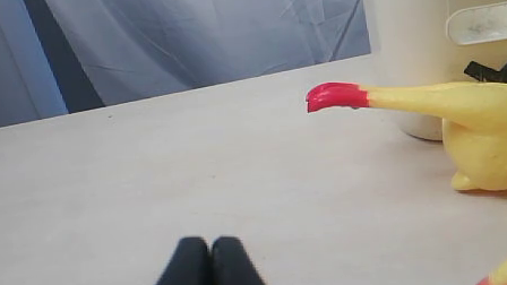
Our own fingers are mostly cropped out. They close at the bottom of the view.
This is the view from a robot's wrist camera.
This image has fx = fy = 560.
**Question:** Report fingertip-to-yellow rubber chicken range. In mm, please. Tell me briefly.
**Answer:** Estimated at 330mm.

